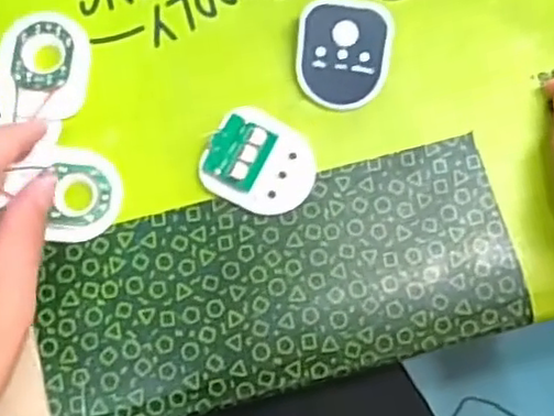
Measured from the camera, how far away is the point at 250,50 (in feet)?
1.271

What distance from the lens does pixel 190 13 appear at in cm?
38.9

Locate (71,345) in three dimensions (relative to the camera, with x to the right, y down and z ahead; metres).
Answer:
(-0.102, 0.068, 0.352)

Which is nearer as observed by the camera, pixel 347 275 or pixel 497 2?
pixel 347 275

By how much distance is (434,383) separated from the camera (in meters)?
1.100

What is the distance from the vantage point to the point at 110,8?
0.386m

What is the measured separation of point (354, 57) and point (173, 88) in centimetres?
10.0

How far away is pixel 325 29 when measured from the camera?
0.375 metres

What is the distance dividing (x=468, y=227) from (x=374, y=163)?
5.9 centimetres

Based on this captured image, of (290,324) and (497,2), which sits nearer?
(290,324)

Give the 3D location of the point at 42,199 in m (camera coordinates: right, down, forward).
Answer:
(-0.101, -0.004, 0.299)

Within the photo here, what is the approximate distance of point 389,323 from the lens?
1.185 ft

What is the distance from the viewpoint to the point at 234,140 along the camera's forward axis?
14.50 inches

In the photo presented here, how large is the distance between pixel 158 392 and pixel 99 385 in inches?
1.16

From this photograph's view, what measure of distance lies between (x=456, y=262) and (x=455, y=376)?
77.8 centimetres

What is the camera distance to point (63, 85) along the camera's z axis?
1.214 feet

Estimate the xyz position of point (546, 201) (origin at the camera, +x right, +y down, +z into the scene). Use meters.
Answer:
(0.143, -0.003, 0.381)

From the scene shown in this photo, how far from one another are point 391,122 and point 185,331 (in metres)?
0.155

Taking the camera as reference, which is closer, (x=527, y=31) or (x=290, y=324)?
(x=290, y=324)

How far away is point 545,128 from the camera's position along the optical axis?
0.386 meters
